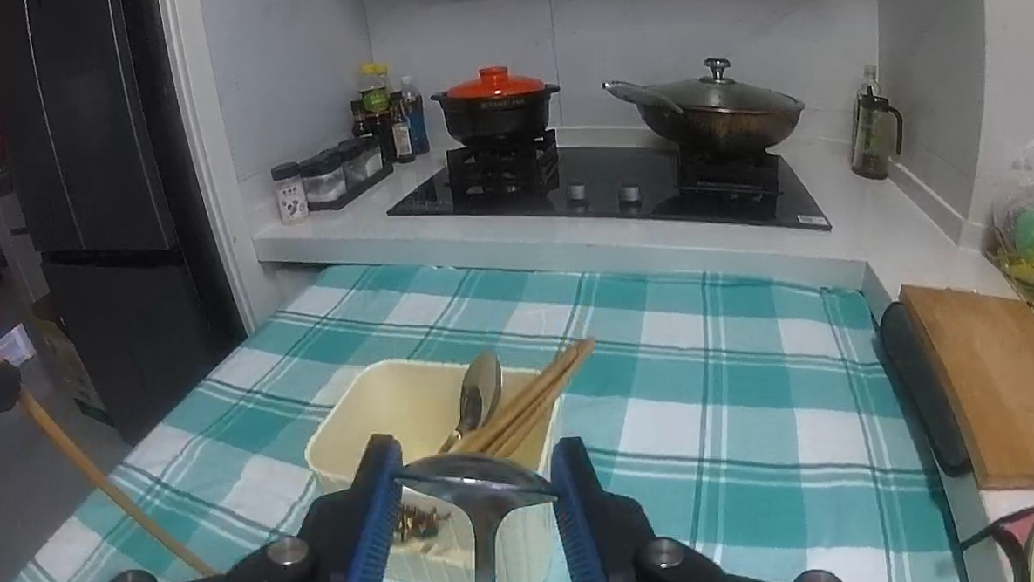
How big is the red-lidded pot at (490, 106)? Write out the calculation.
True size ≈ 20.2 cm
Edges: (442, 109), (549, 99)
Apparent size = sqrt((549 - 442)^2 + (109 - 99)^2) = 107 px
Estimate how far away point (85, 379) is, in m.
1.60
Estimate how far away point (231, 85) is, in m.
0.84
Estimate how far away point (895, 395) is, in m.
0.45
